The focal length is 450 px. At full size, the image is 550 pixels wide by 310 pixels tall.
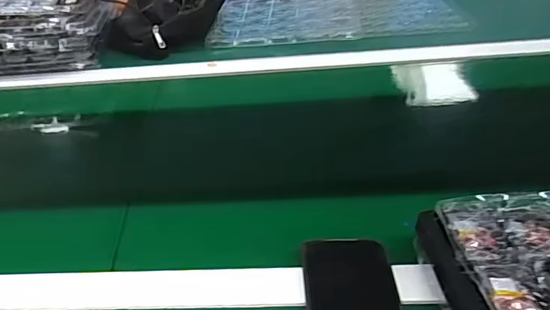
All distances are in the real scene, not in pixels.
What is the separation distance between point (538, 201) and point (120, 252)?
0.729 m

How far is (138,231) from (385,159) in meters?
0.497

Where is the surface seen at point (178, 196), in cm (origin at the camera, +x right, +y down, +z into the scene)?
(-19.7, 8.4, 90.3)

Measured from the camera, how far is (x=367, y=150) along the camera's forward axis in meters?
0.790

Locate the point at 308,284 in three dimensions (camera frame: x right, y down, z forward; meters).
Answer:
(0.027, 0.115, 0.414)

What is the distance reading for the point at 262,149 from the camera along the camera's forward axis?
88.9cm

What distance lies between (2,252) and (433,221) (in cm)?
94.4

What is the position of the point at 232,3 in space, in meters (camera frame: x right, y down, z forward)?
(-0.098, -0.342, 1.009)

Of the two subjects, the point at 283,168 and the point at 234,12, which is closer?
the point at 283,168

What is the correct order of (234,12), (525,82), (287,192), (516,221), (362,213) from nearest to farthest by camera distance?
(516,221)
(362,213)
(287,192)
(234,12)
(525,82)

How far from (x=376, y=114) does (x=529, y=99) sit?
96.9 centimetres

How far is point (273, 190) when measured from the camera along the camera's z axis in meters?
0.871

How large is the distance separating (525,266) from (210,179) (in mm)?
607

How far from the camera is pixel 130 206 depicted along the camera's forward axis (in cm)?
90.1

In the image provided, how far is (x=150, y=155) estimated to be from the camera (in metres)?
0.899

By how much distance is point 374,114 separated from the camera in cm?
78.6

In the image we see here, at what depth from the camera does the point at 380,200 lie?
0.766 m

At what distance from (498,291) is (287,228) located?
49.2cm

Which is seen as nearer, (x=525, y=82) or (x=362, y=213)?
(x=362, y=213)

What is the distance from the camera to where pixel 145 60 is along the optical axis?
809mm

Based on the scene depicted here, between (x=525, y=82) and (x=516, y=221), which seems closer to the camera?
(x=516, y=221)

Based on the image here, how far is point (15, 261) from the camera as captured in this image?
0.968 meters

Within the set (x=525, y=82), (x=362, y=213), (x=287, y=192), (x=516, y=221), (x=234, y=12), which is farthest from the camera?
(x=525, y=82)
